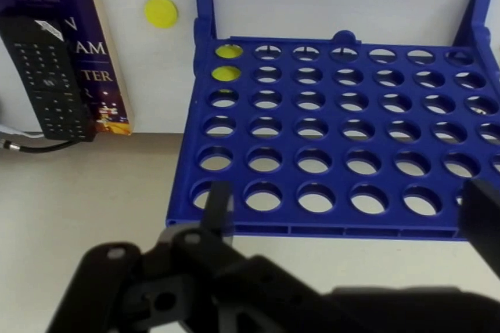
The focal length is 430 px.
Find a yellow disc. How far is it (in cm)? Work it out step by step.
Location: (159, 9)
Opposite edges: (144, 12), (177, 12)
Size in pixels = 177 - 144 = 33 px
Real size ≈ 3.3 cm
Distance from the camera = focal length · real size / size in pixels = 430 · 3.3 / 33 = 43.0 cm
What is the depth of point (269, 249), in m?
0.500
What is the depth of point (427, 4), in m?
0.416
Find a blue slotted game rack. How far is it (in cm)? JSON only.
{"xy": [399, 108], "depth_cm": 35.1}
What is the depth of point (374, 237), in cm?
27.2
